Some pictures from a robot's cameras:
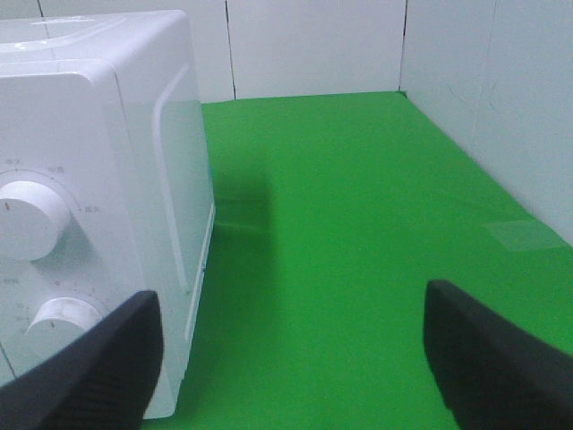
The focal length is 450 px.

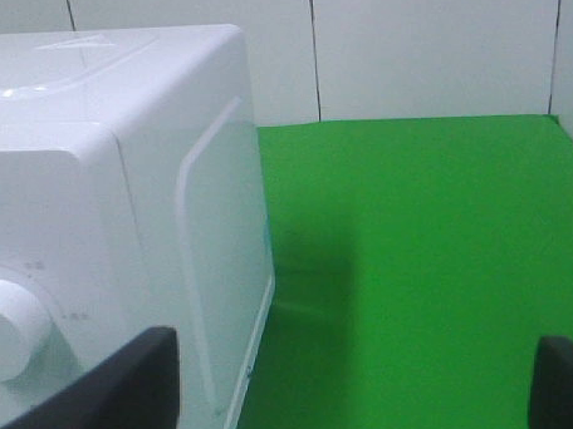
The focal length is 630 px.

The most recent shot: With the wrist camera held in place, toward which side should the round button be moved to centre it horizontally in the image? right
